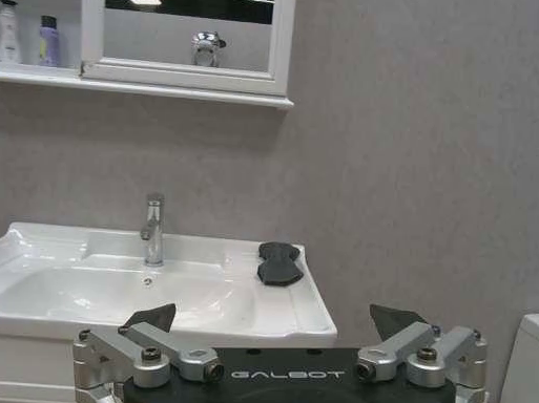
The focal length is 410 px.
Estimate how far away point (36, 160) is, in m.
1.03
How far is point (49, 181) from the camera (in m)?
1.04
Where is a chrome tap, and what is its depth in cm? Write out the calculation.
Location: (151, 231)
Edges: (150, 266), (152, 193)
Apparent span = sqrt((152 - 150)^2 + (266 - 193)^2) = 73 px
Real span ≈ 18.6 cm
Distance from the camera = focal length * real span / apparent span = 410 * 18.6 / 73 = 104.5 cm
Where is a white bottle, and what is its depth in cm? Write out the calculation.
Location: (9, 47)
Edges: (9, 0), (9, 62)
Apparent span = 62 - 0 = 62 px
Real span ≈ 13.5 cm
Distance from the camera = focal length * real span / apparent span = 410 * 13.5 / 62 = 89.3 cm
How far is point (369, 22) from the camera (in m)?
0.95
